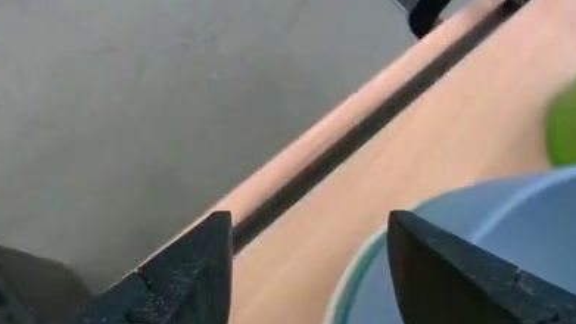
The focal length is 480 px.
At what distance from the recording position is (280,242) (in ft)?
0.882

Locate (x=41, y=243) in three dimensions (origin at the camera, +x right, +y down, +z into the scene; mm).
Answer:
(-590, 195, 1117)

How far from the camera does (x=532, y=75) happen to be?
33.6cm

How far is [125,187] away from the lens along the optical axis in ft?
3.911

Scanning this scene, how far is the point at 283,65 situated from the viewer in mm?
1382

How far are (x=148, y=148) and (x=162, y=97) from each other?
149 millimetres

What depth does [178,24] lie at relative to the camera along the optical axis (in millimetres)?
1364

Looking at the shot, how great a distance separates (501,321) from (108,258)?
1186 millimetres

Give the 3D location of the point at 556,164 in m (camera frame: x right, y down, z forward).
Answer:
(0.173, 0.001, 0.315)

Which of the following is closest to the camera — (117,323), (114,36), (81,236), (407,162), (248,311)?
(117,323)

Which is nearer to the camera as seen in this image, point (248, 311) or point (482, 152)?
point (248, 311)

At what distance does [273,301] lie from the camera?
26.0 centimetres

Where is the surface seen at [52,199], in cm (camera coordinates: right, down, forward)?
(-58.2, 9.2, 115.1)

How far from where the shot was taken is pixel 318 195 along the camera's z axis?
0.923 ft

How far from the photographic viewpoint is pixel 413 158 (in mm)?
300

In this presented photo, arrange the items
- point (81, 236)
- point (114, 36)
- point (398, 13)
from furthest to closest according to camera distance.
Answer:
point (398, 13) → point (114, 36) → point (81, 236)

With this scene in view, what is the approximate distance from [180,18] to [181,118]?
0.319 metres

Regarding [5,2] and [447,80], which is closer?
[447,80]

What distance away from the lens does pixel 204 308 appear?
0.249 ft

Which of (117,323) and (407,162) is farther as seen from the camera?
(407,162)

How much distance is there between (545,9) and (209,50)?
110.3 cm

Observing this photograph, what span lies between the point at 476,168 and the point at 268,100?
1059 mm

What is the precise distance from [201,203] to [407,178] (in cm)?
97.0
